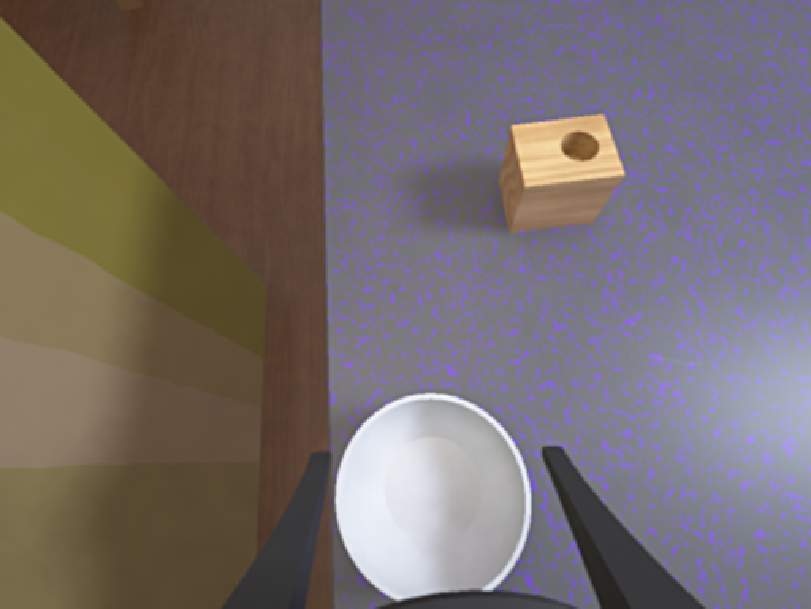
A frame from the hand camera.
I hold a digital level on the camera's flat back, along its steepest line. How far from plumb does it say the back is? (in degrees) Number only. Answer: 69
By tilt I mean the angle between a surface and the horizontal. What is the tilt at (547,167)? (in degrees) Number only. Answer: 0
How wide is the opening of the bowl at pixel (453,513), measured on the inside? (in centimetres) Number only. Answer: 10
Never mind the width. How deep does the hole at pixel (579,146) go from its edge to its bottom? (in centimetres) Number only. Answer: 2
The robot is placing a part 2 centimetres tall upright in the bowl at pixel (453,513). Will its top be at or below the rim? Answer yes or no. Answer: yes
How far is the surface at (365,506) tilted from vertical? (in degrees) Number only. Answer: 39
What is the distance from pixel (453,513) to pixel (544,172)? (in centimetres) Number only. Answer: 22
